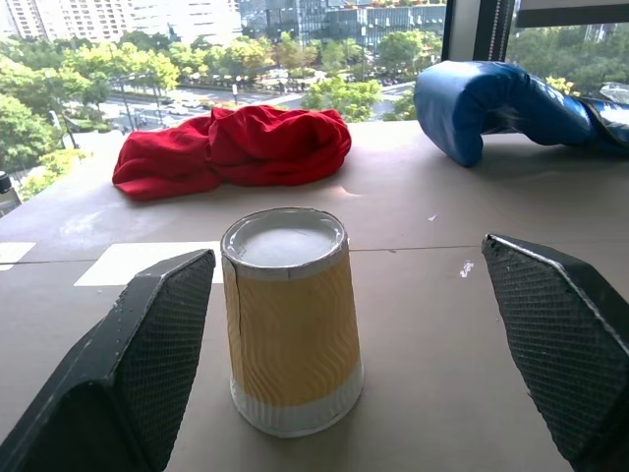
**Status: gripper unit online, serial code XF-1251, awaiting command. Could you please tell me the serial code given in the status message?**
The serial code given is XF-1251.

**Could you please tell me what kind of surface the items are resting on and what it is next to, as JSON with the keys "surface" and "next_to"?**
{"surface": "flat grey-brown surface", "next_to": "window"}

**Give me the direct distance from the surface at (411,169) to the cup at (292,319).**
Around 369 millimeters

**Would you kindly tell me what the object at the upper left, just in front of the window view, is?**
It is a bunched-up piece of red cloth.

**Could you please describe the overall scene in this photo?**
An upside-down paper cup stands on a flat grey-brown surface between two dark, textured gripper fingers. Behind it lie a bunched-up red cloth and a shiny blue padded item that resembles a boxing glove. Through the window beyond, there are green trees, a road and city buildings.

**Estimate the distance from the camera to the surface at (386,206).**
Around 392 millimeters

